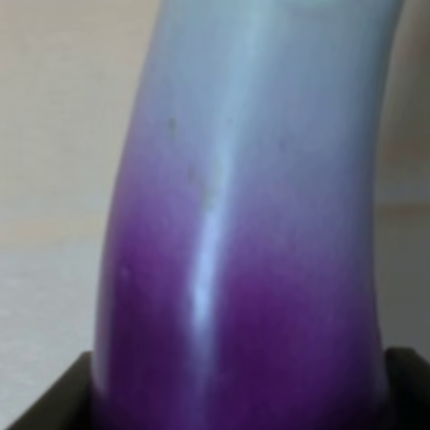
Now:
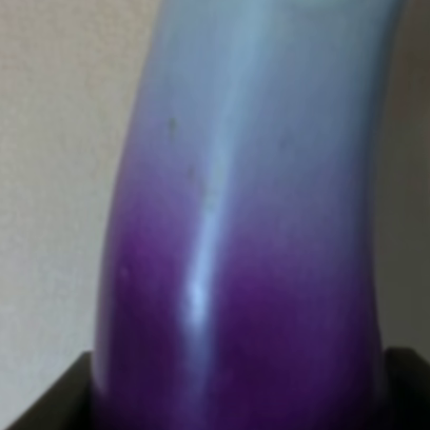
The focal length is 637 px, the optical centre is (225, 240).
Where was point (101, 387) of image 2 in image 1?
on the gripper
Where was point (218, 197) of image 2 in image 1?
moved
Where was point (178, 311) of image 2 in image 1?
moved
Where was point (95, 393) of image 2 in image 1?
on the gripper
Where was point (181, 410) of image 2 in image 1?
moved
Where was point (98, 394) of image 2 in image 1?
on the gripper
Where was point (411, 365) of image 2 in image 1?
on the gripper
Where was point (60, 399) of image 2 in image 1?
on the gripper
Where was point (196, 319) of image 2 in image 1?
moved
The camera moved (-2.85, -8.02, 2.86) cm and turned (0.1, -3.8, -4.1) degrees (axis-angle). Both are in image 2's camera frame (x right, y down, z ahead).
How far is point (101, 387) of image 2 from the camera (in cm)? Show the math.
Match in image 1: it moves with the camera, so can't triangulate
Estimated depth ≈ 10.2 cm
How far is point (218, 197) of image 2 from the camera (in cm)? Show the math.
Match in image 1: it moved, so can't triangulate
Estimated depth ≈ 9.5 cm
